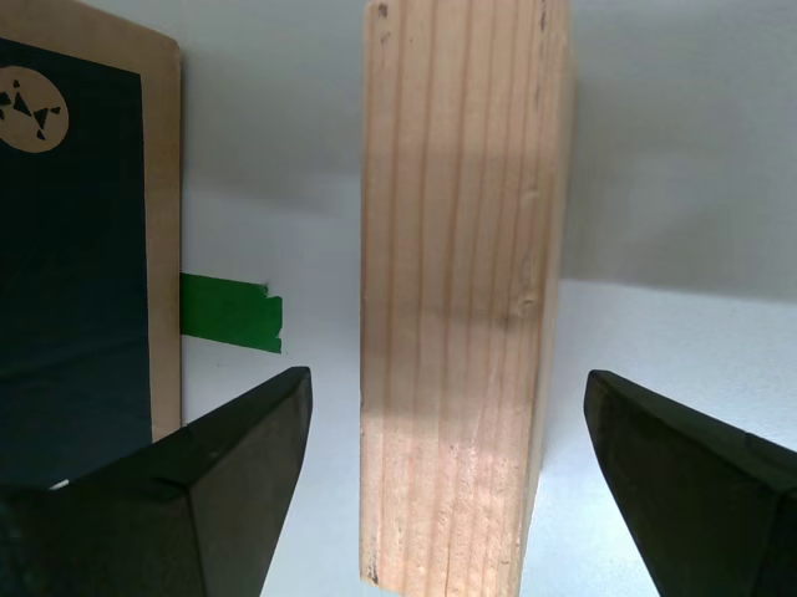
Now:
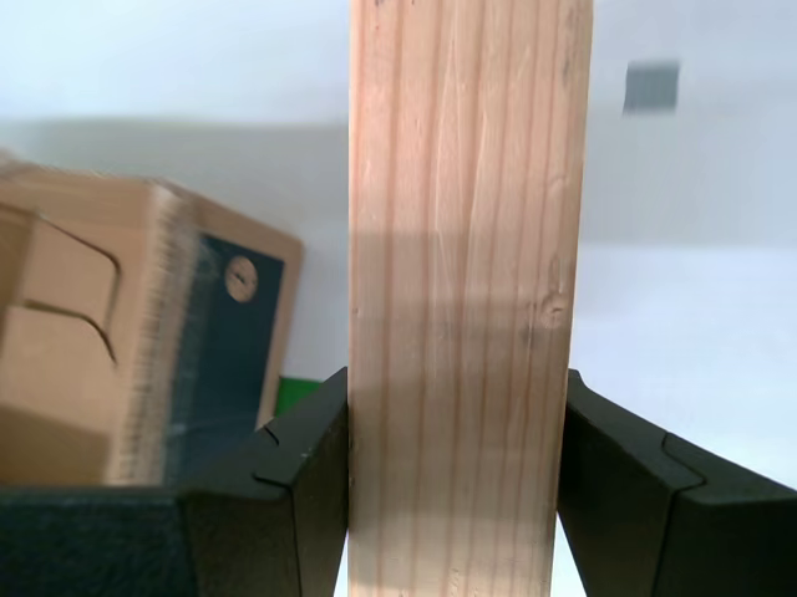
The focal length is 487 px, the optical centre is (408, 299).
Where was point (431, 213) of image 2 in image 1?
moved
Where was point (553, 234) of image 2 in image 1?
moved
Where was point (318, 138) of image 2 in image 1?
out of view
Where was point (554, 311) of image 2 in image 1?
moved
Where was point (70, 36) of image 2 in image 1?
out of view
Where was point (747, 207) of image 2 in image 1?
out of view
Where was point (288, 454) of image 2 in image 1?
on the gripper
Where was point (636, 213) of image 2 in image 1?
out of view
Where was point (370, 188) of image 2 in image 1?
moved
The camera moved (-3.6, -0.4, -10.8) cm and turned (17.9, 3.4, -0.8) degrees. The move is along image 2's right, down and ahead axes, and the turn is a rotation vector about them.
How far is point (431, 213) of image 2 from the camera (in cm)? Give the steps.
Same point in image 1: it moved, so can't triangulate
Depth by eye ≈ 7.7 cm
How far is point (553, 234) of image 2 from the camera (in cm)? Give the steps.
Same point in image 1: it moved, so can't triangulate
Depth by eye ≈ 7.5 cm
